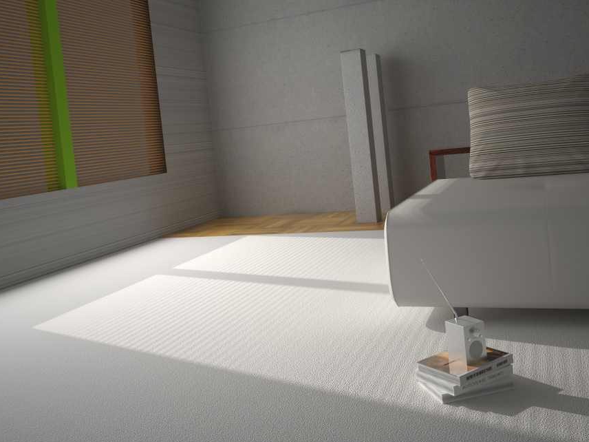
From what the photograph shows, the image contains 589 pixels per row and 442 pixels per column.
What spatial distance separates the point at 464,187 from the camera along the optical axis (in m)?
3.48

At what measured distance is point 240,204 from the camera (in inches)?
297

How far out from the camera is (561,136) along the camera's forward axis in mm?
3632

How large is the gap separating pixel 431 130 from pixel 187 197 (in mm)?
2825

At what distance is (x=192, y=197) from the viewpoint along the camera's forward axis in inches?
278

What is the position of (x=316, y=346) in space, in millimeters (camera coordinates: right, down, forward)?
(95, 536, 2683)

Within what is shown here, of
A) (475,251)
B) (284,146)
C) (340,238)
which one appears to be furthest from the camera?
(284,146)

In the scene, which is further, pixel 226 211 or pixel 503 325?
pixel 226 211

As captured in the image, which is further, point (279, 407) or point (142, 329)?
point (142, 329)

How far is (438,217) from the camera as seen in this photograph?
2698 mm

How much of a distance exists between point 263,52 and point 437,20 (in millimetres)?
2043

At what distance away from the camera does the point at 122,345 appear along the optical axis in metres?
2.97

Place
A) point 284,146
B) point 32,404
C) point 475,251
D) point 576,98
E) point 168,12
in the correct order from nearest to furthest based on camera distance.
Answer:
point 32,404 < point 475,251 < point 576,98 < point 168,12 < point 284,146

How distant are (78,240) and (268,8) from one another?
139 inches

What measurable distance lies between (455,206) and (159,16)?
490 cm

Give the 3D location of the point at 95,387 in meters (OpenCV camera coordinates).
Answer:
(-0.79, 0.66, 2.47)

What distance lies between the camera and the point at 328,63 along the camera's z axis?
682cm

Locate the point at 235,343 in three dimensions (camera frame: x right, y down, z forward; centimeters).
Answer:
(-27, 55, 283)

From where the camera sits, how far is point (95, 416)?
220 centimetres

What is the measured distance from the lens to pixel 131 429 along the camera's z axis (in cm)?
208

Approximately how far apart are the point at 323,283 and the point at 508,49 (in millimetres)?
3752

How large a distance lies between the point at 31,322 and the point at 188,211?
3495mm

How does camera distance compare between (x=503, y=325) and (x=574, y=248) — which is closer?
(x=574, y=248)
